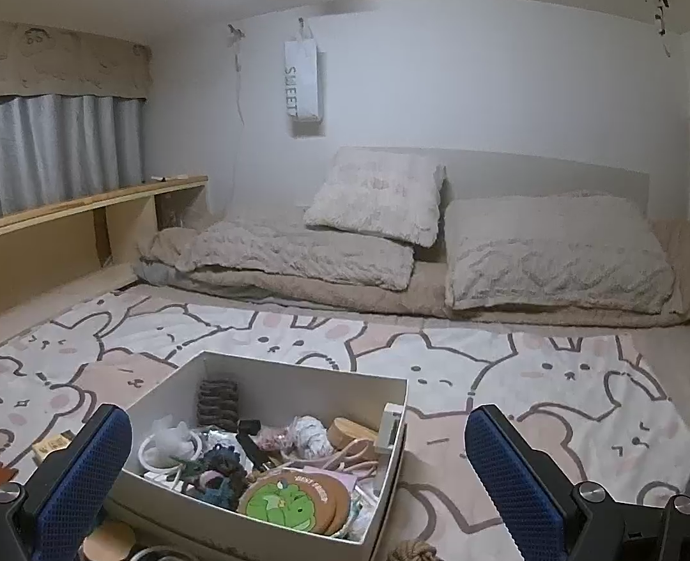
Q: So how far away from us is the spot at (271, 55) in this picture?
A: 129.4 centimetres
Q: Can you tell how far the spot at (17, 137) is from the camera?
A: 87.6 centimetres
Q: I'd like to know the distance between the spot at (17, 137) and the spot at (192, 459).
A: 119.5 centimetres
Q: Between the spot at (192, 459) and the spot at (69, 198), which is further from where the shot was taken?
A: the spot at (69, 198)
Q: Is the spot at (309, 164) nearer to the camera than the spot at (93, 432), or the other way round?
A: the spot at (93, 432)
Q: Tell me how far into the scene the spot at (609, 399) sits, measured from the camera.
A: 56.5 centimetres
